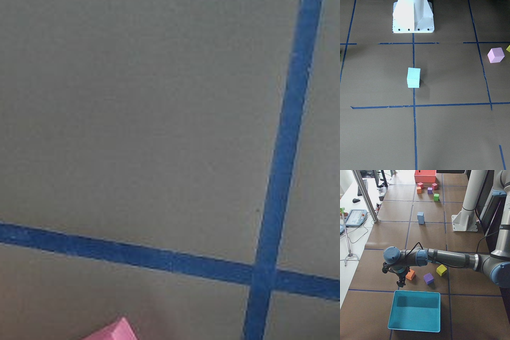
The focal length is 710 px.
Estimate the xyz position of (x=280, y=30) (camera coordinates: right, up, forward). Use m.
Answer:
(0.052, 0.066, 0.350)

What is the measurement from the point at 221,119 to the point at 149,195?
1.98 inches

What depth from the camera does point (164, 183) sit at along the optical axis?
346mm

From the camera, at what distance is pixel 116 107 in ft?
1.147

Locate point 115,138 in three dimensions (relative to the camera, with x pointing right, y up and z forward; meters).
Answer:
(-0.027, 0.015, 0.348)

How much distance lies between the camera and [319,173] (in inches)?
13.57

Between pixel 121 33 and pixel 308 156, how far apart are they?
0.108 meters

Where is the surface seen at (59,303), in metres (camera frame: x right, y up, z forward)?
(-0.054, -0.065, 0.344)

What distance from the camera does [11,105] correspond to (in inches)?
13.82

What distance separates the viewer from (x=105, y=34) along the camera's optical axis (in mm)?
352

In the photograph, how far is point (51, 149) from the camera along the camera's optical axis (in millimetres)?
349

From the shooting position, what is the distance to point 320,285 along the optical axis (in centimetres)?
34.1

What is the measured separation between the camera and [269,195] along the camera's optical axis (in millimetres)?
345

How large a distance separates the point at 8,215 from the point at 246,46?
0.141 meters

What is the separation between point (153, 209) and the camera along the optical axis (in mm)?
346

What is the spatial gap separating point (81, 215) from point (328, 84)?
5.24 inches

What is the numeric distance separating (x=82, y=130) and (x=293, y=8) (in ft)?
0.379

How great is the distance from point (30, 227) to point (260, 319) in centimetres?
12.0
